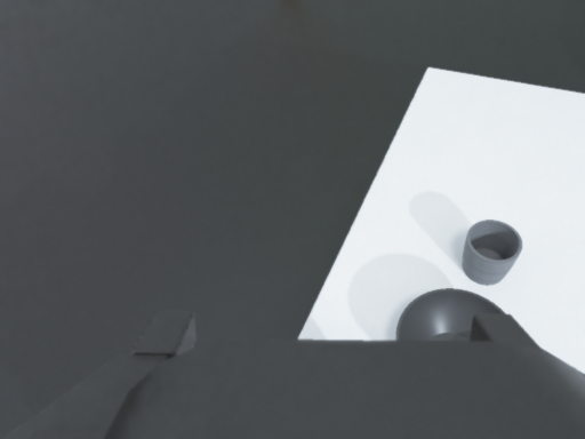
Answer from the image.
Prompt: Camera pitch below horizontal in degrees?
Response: 52

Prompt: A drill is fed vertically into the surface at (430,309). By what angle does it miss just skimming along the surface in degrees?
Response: 34

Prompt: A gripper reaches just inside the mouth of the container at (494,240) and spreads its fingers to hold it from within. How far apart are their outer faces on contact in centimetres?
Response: 4.6

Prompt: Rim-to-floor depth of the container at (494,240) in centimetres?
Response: 4.4

